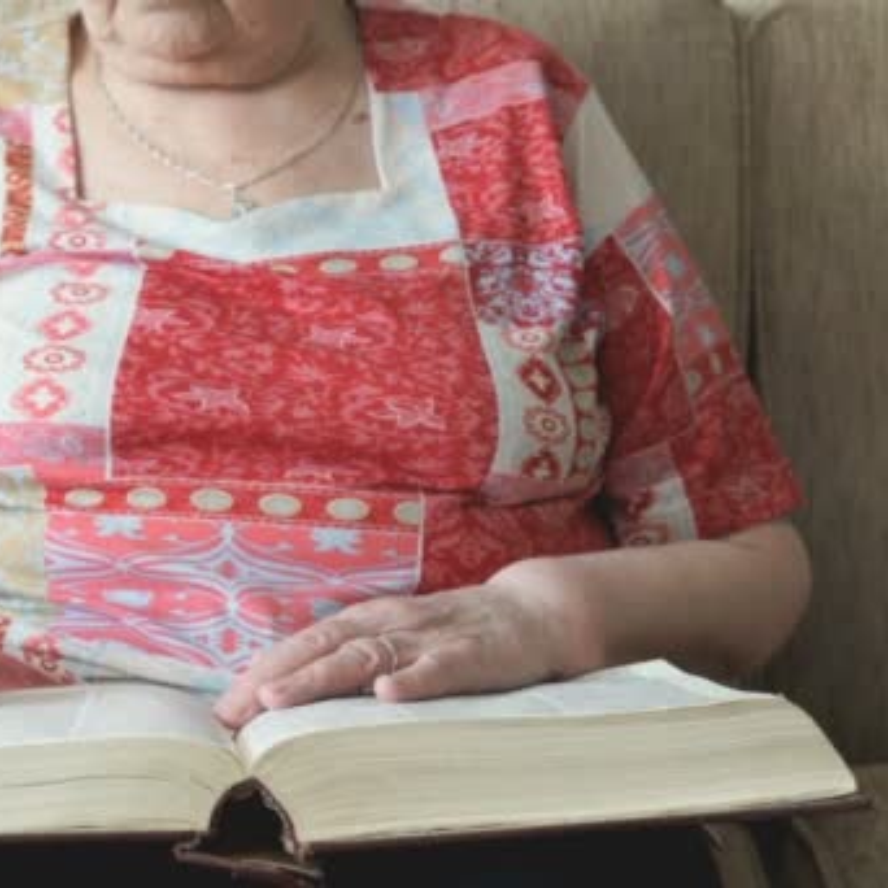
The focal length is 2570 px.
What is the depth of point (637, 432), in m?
1.300
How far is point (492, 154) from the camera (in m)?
1.304
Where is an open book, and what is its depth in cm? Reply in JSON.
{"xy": [260, 767], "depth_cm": 98.0}
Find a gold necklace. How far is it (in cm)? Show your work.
Position in the image: (209, 180)
Edge pixels: (110, 115), (320, 146)
Apparent span = sqrt((320 - 110)^2 + (146 - 115)^2) = 212 px
True span: about 10.8 cm
Distance = focal length * true span / apparent span = 2570 * 10.8 / 212 = 130.9 cm
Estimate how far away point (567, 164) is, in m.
1.317
